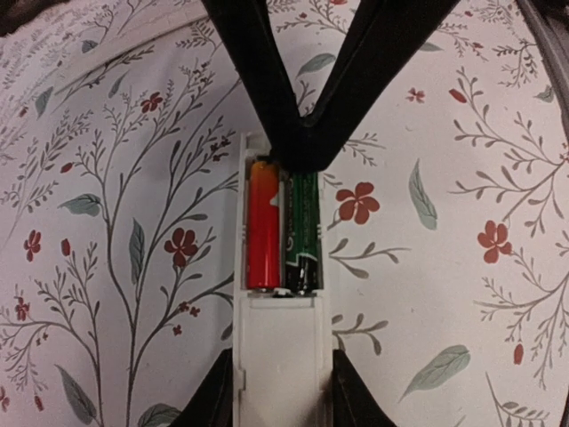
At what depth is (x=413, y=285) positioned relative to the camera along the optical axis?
0.342 feet

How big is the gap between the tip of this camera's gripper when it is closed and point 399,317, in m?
0.045

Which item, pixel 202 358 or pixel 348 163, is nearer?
pixel 202 358

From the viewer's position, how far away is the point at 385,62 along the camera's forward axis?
0.215ft

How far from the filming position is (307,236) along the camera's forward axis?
0.301 feet

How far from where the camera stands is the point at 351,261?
110 mm

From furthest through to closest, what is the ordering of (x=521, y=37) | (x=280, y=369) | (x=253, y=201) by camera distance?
(x=521, y=37)
(x=253, y=201)
(x=280, y=369)

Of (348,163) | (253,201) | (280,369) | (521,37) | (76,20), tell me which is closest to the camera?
(280,369)

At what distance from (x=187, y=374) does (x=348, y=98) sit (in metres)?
0.109

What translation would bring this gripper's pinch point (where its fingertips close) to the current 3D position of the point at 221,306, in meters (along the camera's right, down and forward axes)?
(-0.023, -0.015, 0.015)

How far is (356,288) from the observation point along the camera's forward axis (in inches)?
4.19

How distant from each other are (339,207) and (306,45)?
0.102 m

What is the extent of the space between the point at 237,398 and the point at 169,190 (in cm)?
9.1

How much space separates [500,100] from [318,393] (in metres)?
0.170

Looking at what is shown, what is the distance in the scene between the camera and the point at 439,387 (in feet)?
0.290

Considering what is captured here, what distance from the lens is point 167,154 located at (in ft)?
0.451

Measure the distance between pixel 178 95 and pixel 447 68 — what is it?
15.4 cm

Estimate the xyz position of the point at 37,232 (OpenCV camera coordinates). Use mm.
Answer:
(-135, 13, 130)

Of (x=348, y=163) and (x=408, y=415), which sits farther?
(x=348, y=163)

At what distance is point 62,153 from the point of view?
0.486 feet

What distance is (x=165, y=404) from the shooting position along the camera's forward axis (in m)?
0.095

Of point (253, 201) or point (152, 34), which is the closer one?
point (253, 201)

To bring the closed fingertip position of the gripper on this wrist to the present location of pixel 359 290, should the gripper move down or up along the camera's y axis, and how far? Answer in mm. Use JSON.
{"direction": "up", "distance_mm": 22}

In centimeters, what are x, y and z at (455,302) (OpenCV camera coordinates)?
(6.7, 3.6, 10.0)

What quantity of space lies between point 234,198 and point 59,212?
10.0 cm

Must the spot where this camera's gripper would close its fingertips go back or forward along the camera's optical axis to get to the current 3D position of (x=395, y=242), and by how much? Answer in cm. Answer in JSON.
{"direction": "forward", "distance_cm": 1.8}

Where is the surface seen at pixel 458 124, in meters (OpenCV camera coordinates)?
(0.087, -0.042, 0.129)
